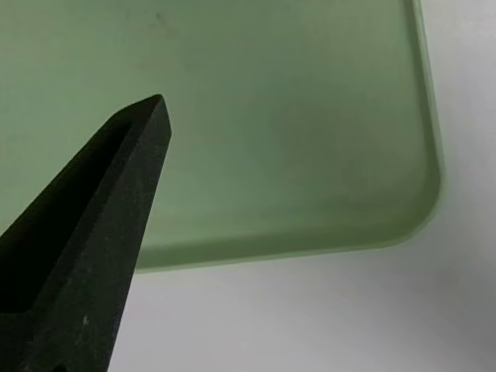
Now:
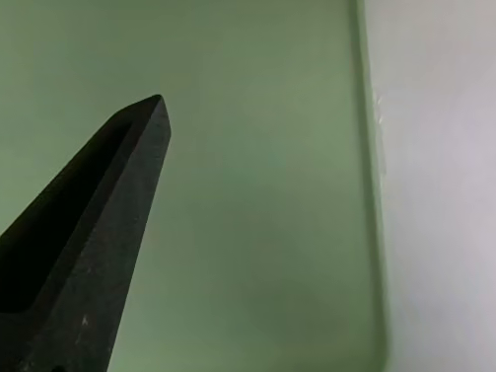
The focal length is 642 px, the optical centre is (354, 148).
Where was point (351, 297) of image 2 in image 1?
[398, 127]
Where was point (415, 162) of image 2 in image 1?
out of view
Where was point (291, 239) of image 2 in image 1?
[327, 67]
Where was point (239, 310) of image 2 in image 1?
[279, 148]
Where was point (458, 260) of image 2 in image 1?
out of view
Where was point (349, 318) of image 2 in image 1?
[397, 149]
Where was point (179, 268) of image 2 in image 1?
[212, 108]
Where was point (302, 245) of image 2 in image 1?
[339, 73]
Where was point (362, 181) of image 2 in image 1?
out of view
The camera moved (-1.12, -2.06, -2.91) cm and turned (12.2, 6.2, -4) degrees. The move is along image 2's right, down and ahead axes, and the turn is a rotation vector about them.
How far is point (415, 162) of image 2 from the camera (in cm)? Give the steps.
In image 1: out of view, so can't triangulate
Depth ≈ 29.3 cm
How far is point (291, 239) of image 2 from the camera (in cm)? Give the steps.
In image 1: (327, 67)
Lens distortion: small
Corrected for the turn = (327, 67) rotated by (-12.2, -6.2, 4) degrees = (258, 200)
Shift in y = 200 - 239 = -39 px
Pixels from centre = 200 - 148 = 52 px
Depth = (focal length × move down - pixels from centre × move ahead) / shift = (642 × (-2.06) - 52 × (-2.91)) / (-39) = (-1322.52 - (-151.32)) / (-39) = -1171.2 / (-39) = 30.0 cm
